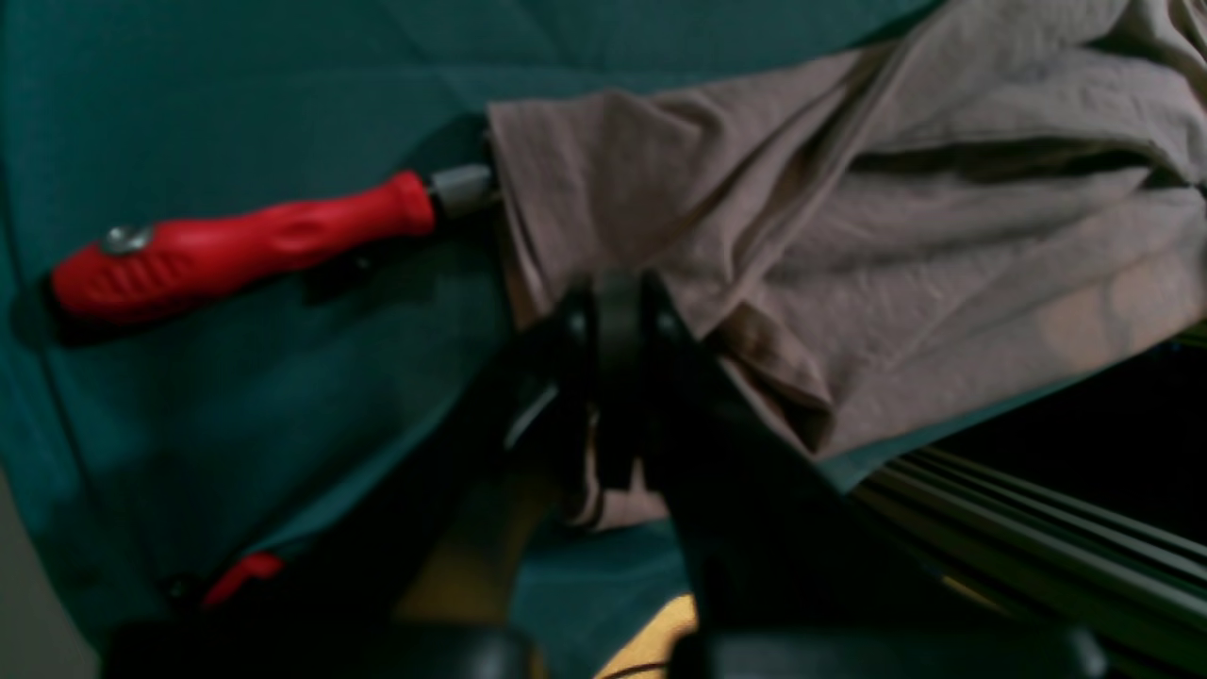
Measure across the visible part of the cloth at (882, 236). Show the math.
Real size ≈ 16.1 cm
Edge pixels: (842, 53), (925, 425)
Size in the image = √((925 - 842)² + (425 - 53)²) = 381 px
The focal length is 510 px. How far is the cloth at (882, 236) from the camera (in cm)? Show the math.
Depth = focal length · real size / size in the image = 510 · 16.1 / 381 = 21.6 cm
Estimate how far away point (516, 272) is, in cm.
15.2
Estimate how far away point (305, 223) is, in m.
0.126
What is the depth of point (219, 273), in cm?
11.9
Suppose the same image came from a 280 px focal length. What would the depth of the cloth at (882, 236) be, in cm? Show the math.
Depth = focal length · real size / size in the image = 280 · 16.1 / 381 = 11.8 cm
